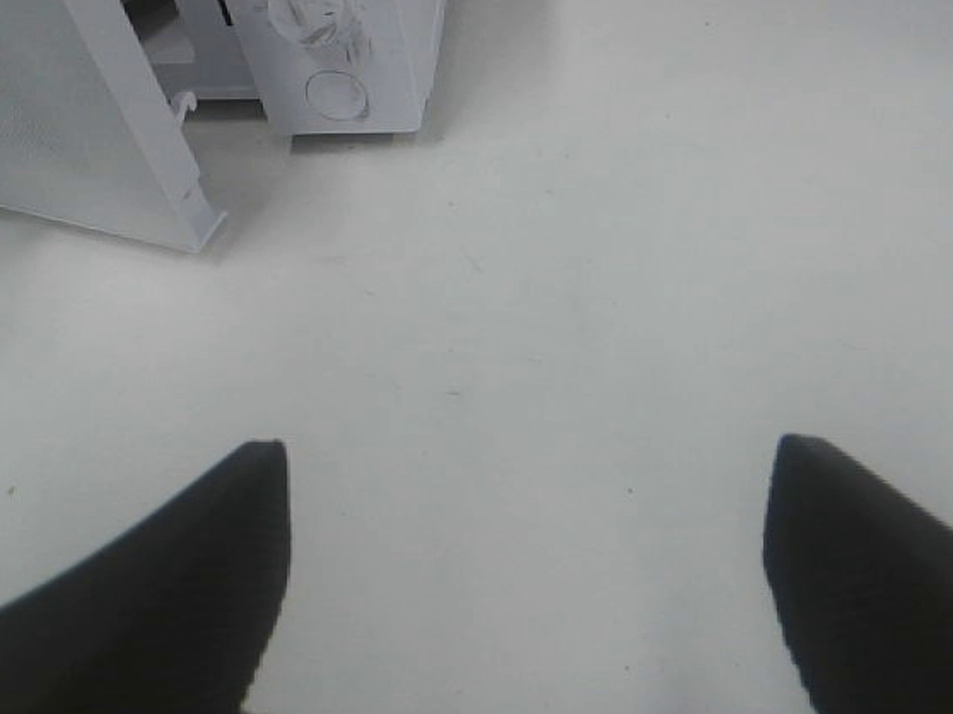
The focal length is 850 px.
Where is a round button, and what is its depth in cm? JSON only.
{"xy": [335, 96], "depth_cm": 49.9}
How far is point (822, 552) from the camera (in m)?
0.103
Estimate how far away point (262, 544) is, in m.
0.107
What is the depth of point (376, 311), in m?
0.452
